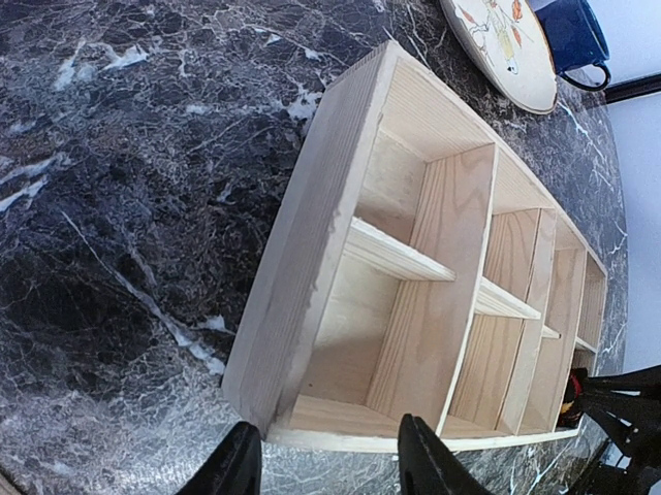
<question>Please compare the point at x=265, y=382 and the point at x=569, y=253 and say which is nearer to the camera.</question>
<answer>The point at x=265, y=382</answer>
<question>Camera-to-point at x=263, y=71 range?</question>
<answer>158 millimetres</answer>
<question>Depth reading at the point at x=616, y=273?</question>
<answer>455 millimetres</answer>
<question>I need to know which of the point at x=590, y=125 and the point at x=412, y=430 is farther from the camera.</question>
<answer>The point at x=590, y=125</answer>
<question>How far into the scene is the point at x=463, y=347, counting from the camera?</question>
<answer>140 millimetres</answer>
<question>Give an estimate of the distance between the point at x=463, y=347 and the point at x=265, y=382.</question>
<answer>85 millimetres</answer>
